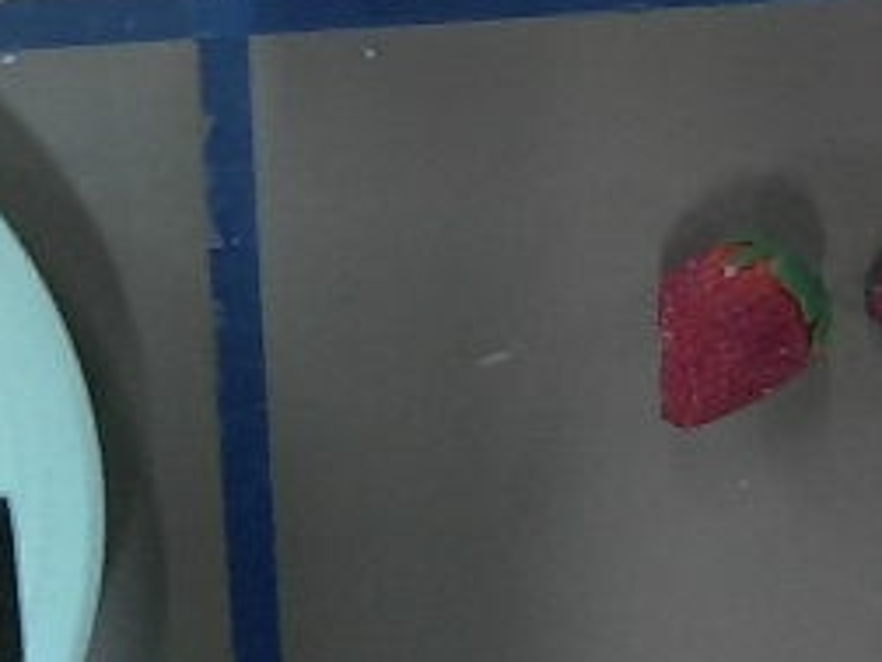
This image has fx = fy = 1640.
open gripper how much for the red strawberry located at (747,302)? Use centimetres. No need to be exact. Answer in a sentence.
The width across the red strawberry located at (747,302) works out to 3 centimetres.
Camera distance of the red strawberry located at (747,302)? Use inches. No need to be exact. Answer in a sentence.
The distance from the camera to the red strawberry located at (747,302) is 12 inches.
